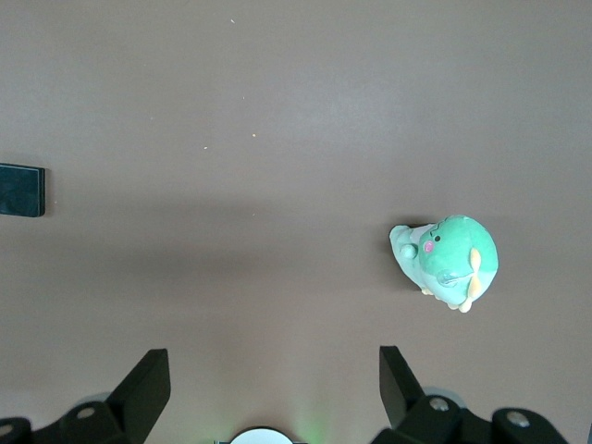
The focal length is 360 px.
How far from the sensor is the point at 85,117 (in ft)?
1.90

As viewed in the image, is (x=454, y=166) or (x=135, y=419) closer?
(x=135, y=419)

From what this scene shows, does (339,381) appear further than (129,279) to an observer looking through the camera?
Yes

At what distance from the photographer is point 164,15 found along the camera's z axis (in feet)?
1.81

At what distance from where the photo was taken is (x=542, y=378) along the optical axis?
704mm

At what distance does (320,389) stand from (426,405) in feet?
2.13

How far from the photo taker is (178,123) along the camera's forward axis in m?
0.59

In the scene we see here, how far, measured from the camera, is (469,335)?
2.230ft

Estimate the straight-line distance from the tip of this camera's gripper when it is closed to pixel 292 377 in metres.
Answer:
0.57

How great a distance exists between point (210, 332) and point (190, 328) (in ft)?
0.12

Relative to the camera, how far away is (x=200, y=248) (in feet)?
2.07

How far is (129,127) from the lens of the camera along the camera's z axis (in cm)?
58.5

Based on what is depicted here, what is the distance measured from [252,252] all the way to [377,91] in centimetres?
34.5

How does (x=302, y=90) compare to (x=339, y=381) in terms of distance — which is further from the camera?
(x=339, y=381)

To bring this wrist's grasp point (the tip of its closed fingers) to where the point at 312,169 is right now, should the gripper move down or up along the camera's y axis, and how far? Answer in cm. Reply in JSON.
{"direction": "up", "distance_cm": 15.1}

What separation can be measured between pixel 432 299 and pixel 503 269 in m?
0.14

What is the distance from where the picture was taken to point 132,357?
2.189 ft

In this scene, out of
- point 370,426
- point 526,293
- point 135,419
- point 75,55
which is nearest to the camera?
point 135,419

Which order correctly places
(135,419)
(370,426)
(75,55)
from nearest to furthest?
1. (135,419)
2. (75,55)
3. (370,426)

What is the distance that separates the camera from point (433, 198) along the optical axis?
0.62 m

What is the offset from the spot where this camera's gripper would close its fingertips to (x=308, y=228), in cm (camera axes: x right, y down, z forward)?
(2.9, -5.2, 46.4)

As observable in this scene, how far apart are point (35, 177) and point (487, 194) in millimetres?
766

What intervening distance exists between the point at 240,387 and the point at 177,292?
0.22 meters

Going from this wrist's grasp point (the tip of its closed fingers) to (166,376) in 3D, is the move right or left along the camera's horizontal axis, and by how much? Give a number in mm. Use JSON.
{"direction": "left", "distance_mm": 45}

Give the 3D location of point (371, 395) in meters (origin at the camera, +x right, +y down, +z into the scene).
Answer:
(0.144, 0.338, 0.700)

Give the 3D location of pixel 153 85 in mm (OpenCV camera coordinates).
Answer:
(-234, -222, 573)

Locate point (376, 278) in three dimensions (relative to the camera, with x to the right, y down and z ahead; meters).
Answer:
(0.141, 0.101, 0.650)
